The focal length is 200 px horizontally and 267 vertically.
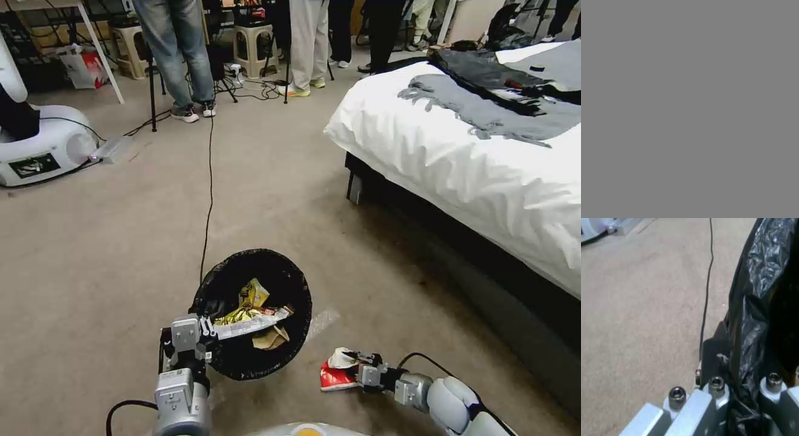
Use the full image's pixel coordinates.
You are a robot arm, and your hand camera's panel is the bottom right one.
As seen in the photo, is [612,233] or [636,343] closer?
[636,343]

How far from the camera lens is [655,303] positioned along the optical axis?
0.729 meters

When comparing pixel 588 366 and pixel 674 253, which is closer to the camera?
pixel 588 366

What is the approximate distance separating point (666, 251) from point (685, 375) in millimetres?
629

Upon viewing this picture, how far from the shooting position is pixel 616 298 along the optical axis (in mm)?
788

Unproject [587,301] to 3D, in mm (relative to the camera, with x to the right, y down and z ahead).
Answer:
(-403, -75, 807)

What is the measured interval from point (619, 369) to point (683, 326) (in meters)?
0.209

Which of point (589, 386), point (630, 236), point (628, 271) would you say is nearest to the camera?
point (589, 386)

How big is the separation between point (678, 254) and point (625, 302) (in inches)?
12.97

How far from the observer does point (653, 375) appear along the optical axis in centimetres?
52.1

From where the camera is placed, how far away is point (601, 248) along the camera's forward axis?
3.703ft

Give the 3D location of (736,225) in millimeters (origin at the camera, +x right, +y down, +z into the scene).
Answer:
(263, -429, 1083)

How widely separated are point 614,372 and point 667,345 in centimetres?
15.5

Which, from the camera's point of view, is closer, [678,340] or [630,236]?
[678,340]

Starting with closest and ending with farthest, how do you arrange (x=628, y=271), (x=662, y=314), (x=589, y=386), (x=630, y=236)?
(x=589, y=386) < (x=662, y=314) < (x=628, y=271) < (x=630, y=236)

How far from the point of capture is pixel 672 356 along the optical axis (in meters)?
0.550

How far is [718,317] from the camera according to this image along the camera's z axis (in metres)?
0.627

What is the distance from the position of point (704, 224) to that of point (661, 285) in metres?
0.519

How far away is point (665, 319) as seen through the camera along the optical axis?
66.1 cm

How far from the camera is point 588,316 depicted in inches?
29.22

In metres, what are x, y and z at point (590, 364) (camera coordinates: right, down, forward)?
(-0.285, 0.081, 0.588)

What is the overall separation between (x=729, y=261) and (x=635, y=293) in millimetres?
404

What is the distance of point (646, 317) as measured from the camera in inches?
26.97
